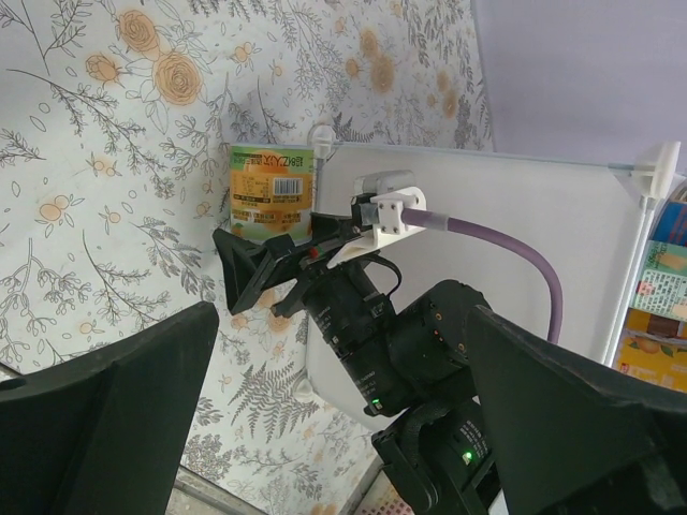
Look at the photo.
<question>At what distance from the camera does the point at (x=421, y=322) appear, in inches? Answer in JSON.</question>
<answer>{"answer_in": 11.0}</answer>
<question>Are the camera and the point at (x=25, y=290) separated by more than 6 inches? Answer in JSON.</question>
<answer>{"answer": true}</answer>
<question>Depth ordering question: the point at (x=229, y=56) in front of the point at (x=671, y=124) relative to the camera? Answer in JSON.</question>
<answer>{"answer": true}</answer>
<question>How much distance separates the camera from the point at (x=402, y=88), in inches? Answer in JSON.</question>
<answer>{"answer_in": 21.3}</answer>
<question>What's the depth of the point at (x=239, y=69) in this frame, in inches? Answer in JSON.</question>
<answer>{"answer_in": 14.4}</answer>
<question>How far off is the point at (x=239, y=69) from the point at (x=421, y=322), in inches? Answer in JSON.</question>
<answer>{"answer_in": 10.6}</answer>
